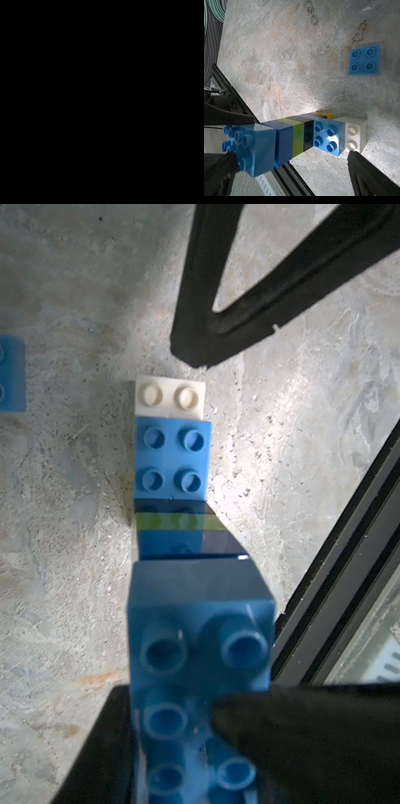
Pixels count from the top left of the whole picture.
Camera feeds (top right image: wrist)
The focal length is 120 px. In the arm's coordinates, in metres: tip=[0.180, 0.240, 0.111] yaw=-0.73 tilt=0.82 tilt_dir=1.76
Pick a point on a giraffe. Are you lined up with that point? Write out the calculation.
Giraffe: at (302, 135)
Where the gripper would land, going straight down: (320, 137)
Error right in the picture ≈ -0.010 m
Error up in the picture ≈ 0.006 m
Picture right, in the arm's axes = (cos(yaw), sin(yaw)) = (cos(-0.73), sin(-0.73)) = (0.745, -0.667)
Picture up, in the arm's axes = (-sin(yaw), cos(yaw)) = (0.667, 0.745)
Move = error right × picture right + error up × picture up = -0.010 × (0.745, -0.667) + 0.006 × (0.667, 0.745) = (-0.003, 0.011) m
Goal = tip + move = (0.180, 0.240) + (-0.003, 0.011) = (0.177, 0.251) m
Distance to move = √((-0.003)² + 0.011²) = 0.011 m
Lined up (within 0.02 m)? 0.011 < 0.02, so yes
